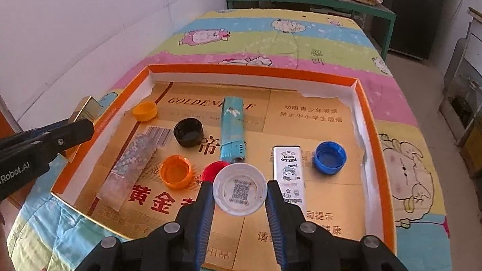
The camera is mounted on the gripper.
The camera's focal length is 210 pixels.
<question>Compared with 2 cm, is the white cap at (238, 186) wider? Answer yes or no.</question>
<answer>Yes.</answer>
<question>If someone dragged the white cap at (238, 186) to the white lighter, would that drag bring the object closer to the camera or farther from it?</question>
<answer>Farther.</answer>
